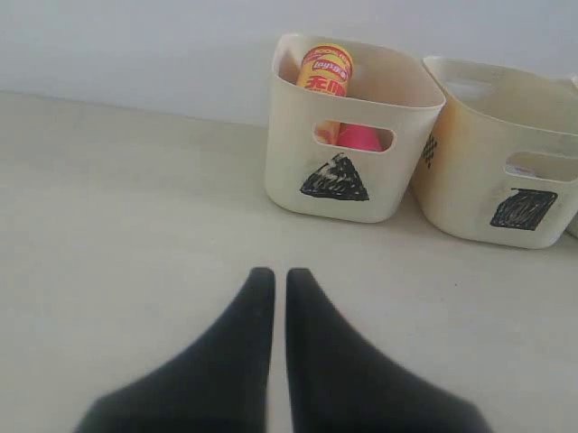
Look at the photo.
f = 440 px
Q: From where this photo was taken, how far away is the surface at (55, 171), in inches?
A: 19.2
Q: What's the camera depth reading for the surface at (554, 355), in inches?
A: 14.5
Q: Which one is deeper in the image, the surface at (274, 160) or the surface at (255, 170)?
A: surface at (255, 170)
